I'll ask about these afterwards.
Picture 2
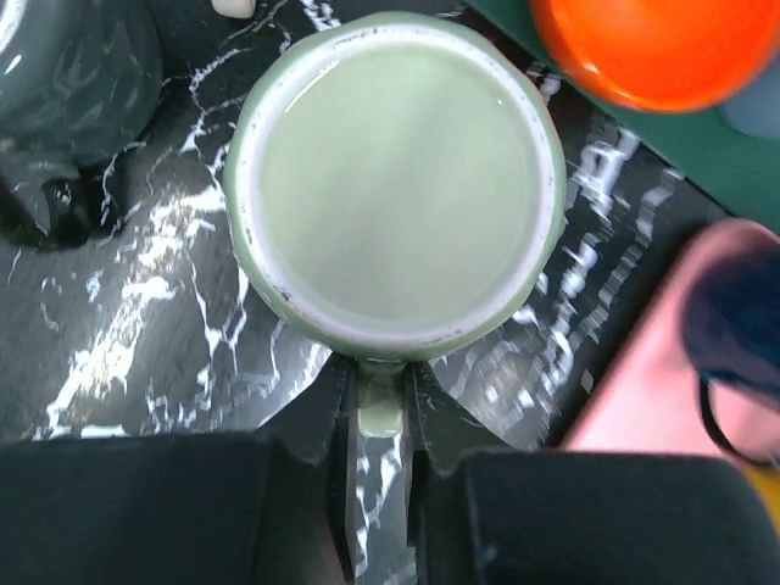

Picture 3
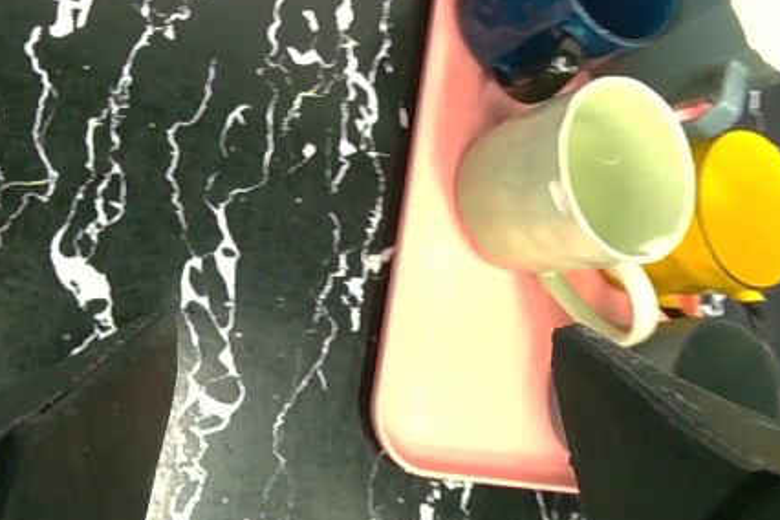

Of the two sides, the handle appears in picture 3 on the right.
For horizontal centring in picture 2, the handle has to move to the right.
